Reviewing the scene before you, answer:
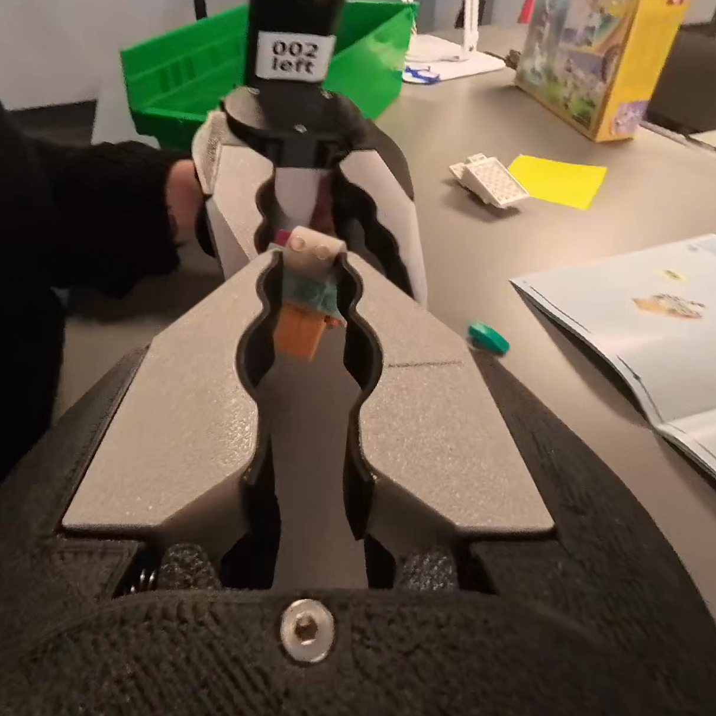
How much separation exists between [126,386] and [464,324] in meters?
0.248

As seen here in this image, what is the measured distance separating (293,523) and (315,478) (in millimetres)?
23

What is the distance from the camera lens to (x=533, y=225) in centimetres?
38.5

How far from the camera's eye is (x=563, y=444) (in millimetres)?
81

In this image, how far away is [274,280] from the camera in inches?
4.78

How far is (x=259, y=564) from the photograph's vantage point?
20.5 cm

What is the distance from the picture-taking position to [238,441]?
7.7 centimetres

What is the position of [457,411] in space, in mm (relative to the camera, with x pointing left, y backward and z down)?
(-16, -85, 8)

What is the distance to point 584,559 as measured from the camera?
6.7cm

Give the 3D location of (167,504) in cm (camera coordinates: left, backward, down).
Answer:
(2.7, -6.7, 2.0)

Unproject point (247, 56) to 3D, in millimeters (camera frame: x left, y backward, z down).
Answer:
(58, -226, -157)

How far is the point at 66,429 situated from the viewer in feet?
0.250

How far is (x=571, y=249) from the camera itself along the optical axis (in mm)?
363

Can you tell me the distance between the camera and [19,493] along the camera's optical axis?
0.067 m
